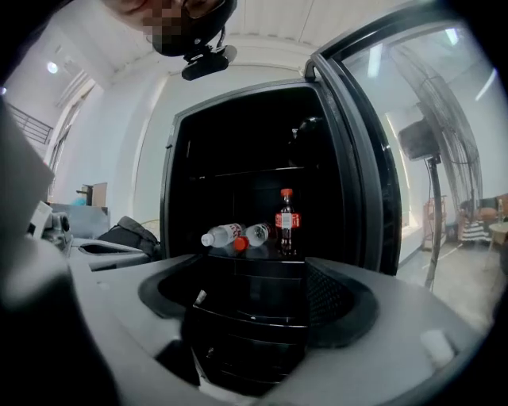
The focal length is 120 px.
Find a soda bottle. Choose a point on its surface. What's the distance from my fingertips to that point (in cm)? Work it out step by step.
Where the fingertips would meet: at (244, 255), depth ≈ 10.7 cm
Soda bottle: at (288, 220), depth ≈ 26.2 cm
Ahead = object depth − fingertip depth = 26.2 − 10.7 = 15.5 cm
Right of the fingertips ≈ 8.9 cm
Down from the fingertips ≈ -0.4 cm
Total distance = √(ahead² + right² + down²) = √(15.5² + 8.9² + (-0.4)²) = 17.9 cm
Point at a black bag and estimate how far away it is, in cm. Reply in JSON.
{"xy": [144, 240], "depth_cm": 43.7}
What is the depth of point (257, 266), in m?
0.445
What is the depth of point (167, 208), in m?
0.227
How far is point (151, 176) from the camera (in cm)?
85.3
